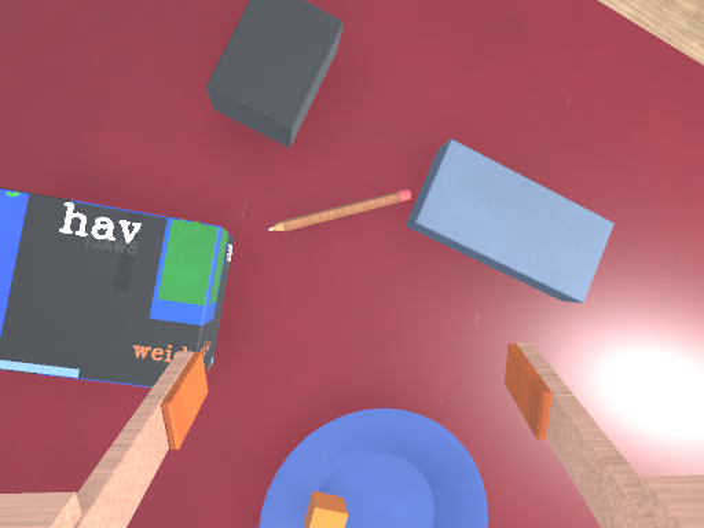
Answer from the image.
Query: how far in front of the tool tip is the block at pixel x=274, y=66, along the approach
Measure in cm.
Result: 17.3 cm
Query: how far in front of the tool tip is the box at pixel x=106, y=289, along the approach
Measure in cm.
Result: 8.8 cm
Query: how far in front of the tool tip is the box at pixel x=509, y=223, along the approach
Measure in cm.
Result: 17.8 cm
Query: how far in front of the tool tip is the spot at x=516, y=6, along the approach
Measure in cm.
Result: 26.0 cm
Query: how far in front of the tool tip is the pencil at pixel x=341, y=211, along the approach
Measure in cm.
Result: 18.1 cm
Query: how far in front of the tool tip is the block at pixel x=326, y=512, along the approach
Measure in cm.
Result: 9.7 cm
